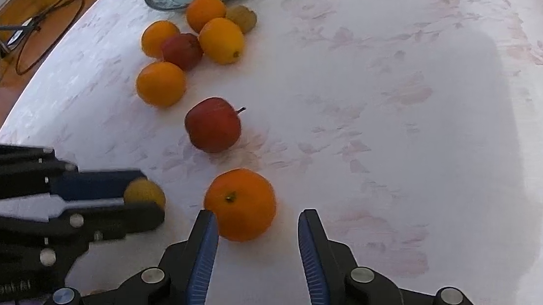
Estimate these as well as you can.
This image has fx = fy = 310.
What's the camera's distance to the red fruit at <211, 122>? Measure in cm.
Approx. 16.6 centimeters.
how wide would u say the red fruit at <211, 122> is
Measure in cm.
Approx. 3.1 centimeters.
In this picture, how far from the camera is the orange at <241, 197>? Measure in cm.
Approx. 13.7 centimeters.
